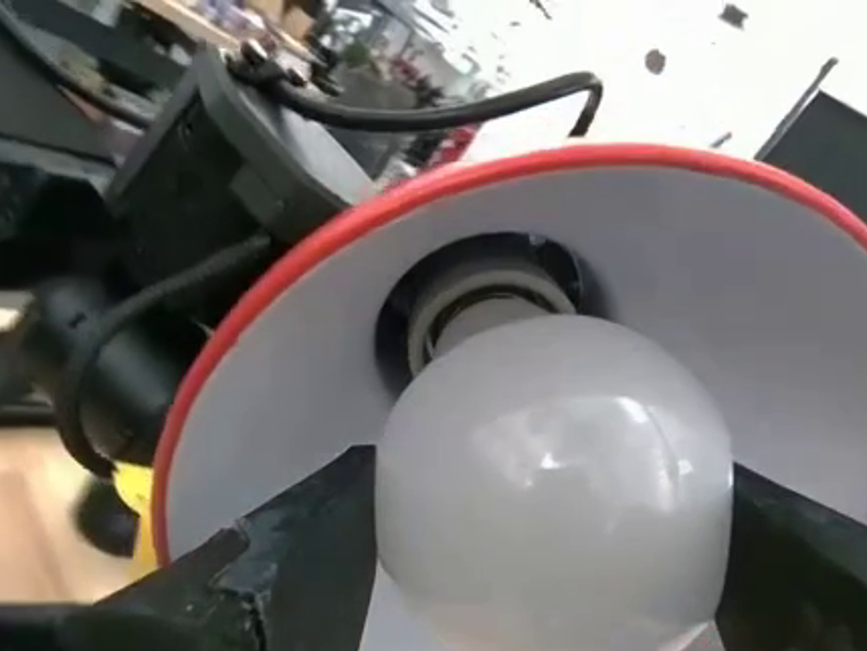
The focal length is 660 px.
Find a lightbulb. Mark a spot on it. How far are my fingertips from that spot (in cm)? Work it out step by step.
Where the fingertips would meet: pixel (535, 479), depth ≈ 10.9 cm
Lightbulb: pixel (552, 461), depth ≈ 8.2 cm
Ahead = object depth − fingertip depth = 8.2 − 10.9 = -2.7 cm
Right of the fingertips ≈ 0.0 cm
Down from the fingertips ≈ -0.7 cm
Distance = √(ahead² + right² + down²) = √((-2.7)² + 0.0² + (-0.7)²) = 2.8 cm
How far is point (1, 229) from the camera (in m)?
0.20
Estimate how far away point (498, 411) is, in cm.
8.5
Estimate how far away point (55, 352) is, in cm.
20.9
